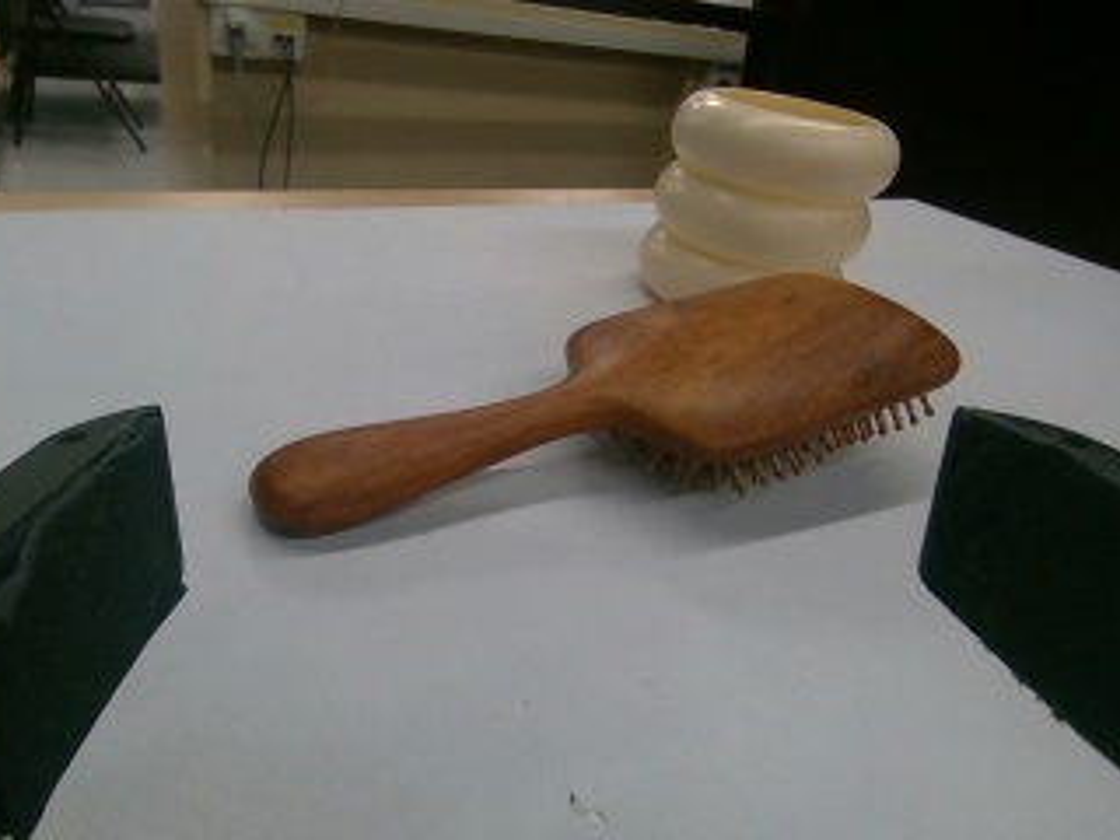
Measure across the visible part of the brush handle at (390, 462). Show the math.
Actual size ≈ 9.8 cm
Opposite edges: (256, 507), (581, 398)
Size in pixels = √((581 - 256)² + (507 - 398)²) = 343 px
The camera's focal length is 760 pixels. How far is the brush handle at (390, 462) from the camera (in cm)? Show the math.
Distance = focal length × actual size / size in pixels = 760 × 9.8 / 343 = 21.7 cm
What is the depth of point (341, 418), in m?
0.256
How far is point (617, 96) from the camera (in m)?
1.782
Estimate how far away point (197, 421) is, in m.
0.243
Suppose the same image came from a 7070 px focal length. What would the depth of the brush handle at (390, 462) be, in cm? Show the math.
Distance = focal length × actual size / size in pixels = 7070 × 9.8 / 343 = 202.0 cm
